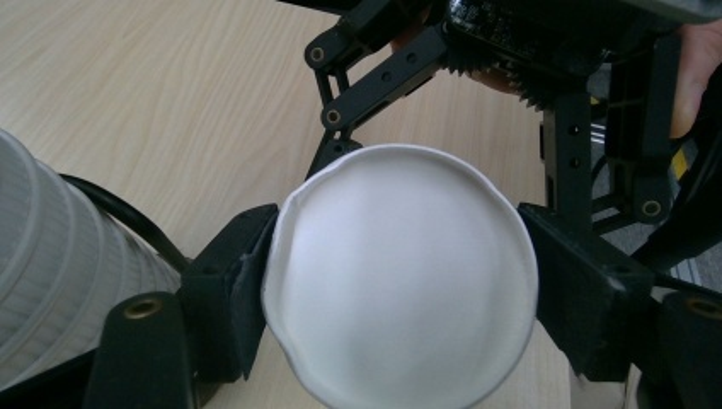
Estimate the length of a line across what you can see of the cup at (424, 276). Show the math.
Actual size ≈ 5.8 cm
Edge pixels: (264, 276), (537, 276)
Size in the image = 537 − 264 = 273 px
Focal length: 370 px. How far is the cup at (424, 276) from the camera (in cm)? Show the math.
Depth = focal length × actual size ÷ size in the image = 370 × 5.8 ÷ 273 = 7.9 cm
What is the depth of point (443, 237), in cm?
8.2
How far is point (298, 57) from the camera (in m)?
0.369
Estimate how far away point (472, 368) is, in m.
0.076
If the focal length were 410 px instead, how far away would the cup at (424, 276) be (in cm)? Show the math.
Depth = focal length × actual size ÷ size in the image = 410 × 5.8 ÷ 273 = 8.7 cm
